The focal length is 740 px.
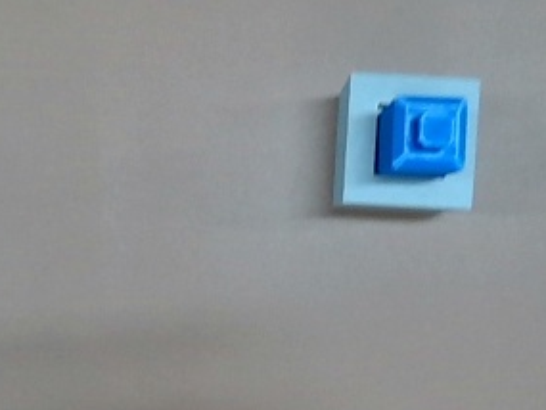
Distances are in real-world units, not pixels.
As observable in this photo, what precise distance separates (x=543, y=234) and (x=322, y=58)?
0.742 ft

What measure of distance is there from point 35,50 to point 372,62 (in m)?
0.269

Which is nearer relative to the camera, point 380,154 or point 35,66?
point 380,154

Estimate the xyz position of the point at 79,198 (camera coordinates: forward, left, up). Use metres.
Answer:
(0.593, 0.156, 0.005)

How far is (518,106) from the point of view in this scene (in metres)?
0.602

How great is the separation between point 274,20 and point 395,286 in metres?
0.233

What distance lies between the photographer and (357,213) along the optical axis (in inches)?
23.48

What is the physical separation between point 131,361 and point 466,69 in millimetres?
356

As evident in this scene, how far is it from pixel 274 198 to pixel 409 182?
0.120 meters

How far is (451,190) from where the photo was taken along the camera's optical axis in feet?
1.708

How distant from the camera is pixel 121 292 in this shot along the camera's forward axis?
590mm

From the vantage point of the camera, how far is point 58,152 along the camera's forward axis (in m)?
0.595

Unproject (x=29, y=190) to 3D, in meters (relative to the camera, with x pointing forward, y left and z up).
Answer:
(0.593, 0.196, 0.011)

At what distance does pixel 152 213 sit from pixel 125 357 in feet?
0.388

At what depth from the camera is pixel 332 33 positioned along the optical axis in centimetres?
60.2

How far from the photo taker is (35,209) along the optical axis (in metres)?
0.592

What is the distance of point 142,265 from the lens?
1.941 ft

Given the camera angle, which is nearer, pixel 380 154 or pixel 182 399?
pixel 380 154

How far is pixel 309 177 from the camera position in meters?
0.597

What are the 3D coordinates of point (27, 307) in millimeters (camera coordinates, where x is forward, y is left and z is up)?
(588, 199, -83)
